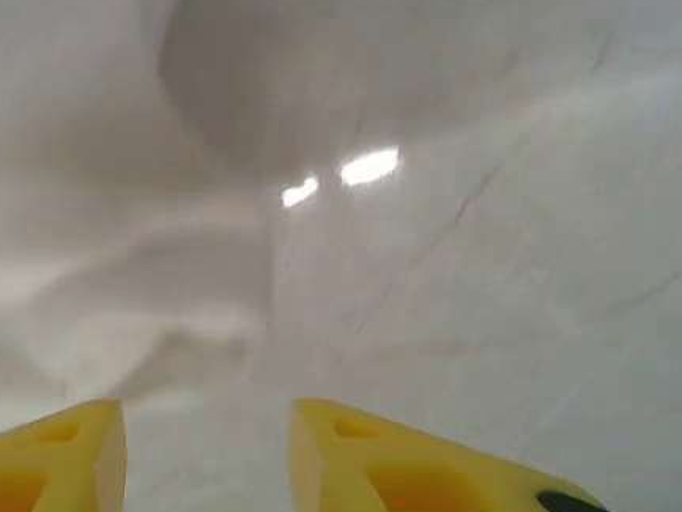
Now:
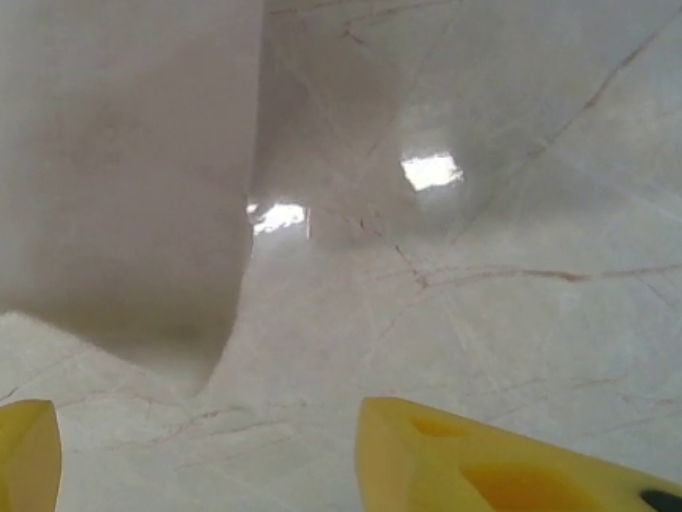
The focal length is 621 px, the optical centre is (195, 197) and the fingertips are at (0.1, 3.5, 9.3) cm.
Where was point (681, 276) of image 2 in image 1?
[533, 345]
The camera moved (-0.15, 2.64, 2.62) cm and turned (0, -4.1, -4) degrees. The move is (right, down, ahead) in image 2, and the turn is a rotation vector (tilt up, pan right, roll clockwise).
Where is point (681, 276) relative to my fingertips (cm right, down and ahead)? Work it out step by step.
In image 1: (533, 345)
Lens distortion: small
Corrected for the turn = (533, 345) rotated by (0, 4.1, 4) degrees = (581, 377)
Parallax in y = 377 - 276 = 101 px
Pixels from centre = 377 - 197 = 180 px
Depth = (focal length * move down - pixels from centre * move ahead) / parallax = (621 * 2.64 - 180 * 2.62) / 101 = (1639.44 - 471.6) / 101 = 1167.84 / 101 = 11.6 cm
Right of the camera = (x - centre x) * depth / focal length = (681 - 195) * 11.6 / 621 = 9.1 cm
Down from the camera = (y - centre y) * depth / focal length = (276 - 197) * 11.6 / 621 = 1.5 cm
From the fingertips = (right, down, depth) - fingertips = (9.1, 1.5, 11.6) - (0.1, 3.5, 9.3) = (9.0, -2.0, 2.3) cm
If I closed now, would that point be between the fingertips? no
